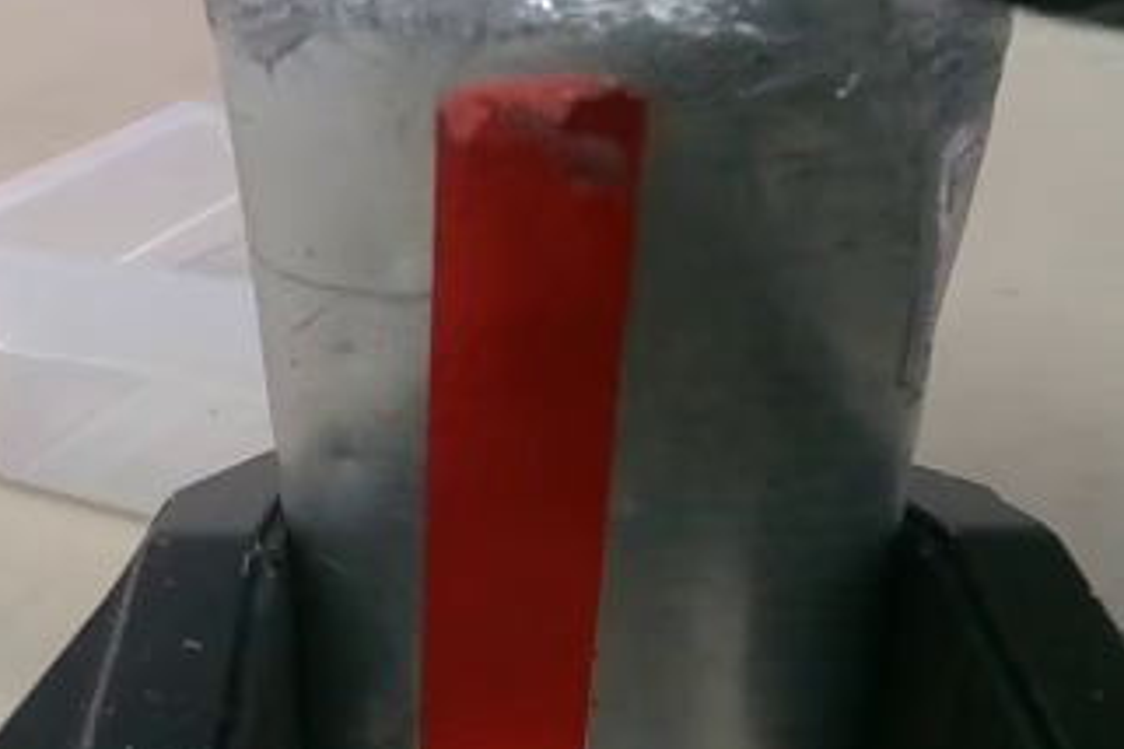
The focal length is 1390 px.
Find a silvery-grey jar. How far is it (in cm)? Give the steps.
Pixel: (572, 586)
Edge pixels: (273, 405), (929, 348)
Apparent size = sqrt((929 - 273)**2 + (405 - 348)**2) = 658 px
Real size ~ 3.6 cm
Depth = focal length * real size / apparent size = 1390 * 3.6 / 658 = 7.6 cm
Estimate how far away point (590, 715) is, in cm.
7.4
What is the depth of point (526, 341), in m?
0.065
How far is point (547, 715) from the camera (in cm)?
7.4
